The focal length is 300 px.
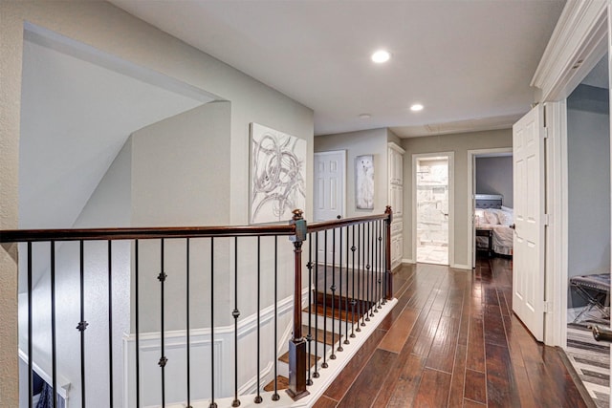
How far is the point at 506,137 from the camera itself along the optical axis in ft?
16.1

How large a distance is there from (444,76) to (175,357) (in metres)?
3.51

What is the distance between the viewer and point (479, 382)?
192 centimetres

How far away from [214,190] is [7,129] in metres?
1.37

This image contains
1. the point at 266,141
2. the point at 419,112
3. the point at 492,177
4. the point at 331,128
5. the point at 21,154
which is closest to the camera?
the point at 21,154

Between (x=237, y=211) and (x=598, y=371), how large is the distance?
297 centimetres

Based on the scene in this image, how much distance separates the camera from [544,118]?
8.29ft

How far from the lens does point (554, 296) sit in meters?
2.45

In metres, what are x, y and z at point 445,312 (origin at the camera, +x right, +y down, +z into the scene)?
(1.46, 1.14, 3.10)

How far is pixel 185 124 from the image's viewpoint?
8.54 feet

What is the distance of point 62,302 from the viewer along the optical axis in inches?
128

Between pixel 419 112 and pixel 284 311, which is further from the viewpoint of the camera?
pixel 419 112

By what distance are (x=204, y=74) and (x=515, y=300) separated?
3709 millimetres

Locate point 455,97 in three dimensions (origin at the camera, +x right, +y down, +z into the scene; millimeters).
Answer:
(1675, -1188, 3318)

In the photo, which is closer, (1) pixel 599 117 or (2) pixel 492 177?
(1) pixel 599 117

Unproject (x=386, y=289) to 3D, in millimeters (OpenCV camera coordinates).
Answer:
(898, 946, 3295)

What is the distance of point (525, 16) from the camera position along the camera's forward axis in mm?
1839

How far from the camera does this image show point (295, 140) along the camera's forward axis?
134 inches

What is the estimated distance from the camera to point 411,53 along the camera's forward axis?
2.30 meters

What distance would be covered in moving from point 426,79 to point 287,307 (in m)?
2.71

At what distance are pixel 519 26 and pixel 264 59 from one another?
1.81m

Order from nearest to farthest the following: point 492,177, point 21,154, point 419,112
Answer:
point 21,154 < point 419,112 < point 492,177

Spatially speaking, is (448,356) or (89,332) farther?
(89,332)
